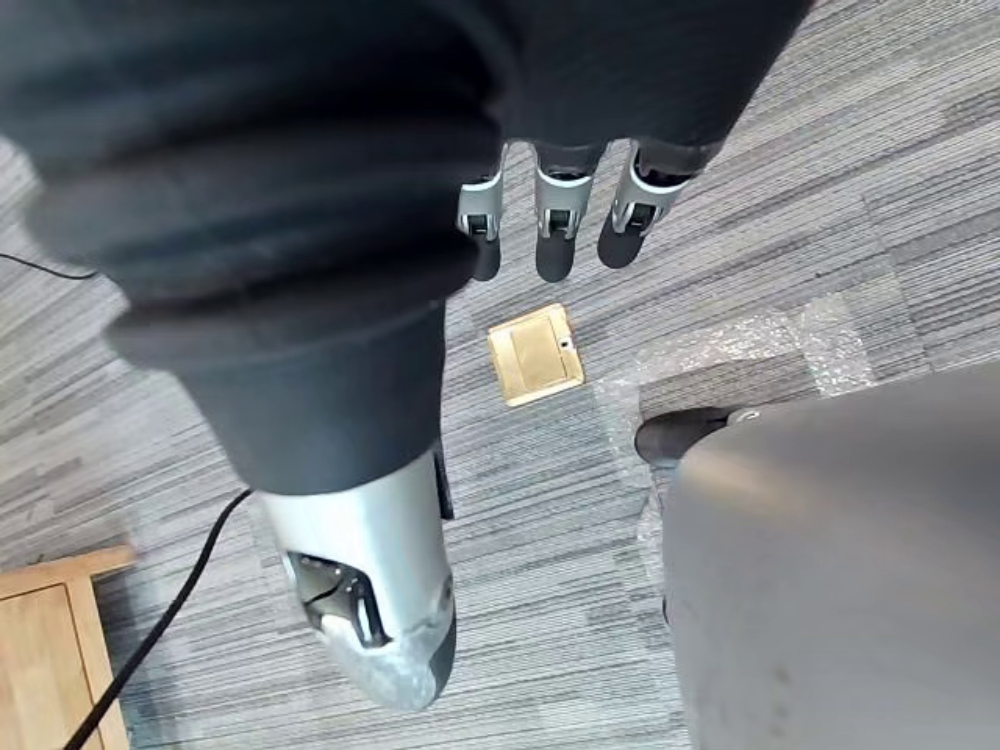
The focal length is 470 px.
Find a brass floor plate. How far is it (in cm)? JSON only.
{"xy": [533, 350], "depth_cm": 63.8}
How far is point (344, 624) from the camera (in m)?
0.072
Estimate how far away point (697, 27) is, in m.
0.055
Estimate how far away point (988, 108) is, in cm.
50.3
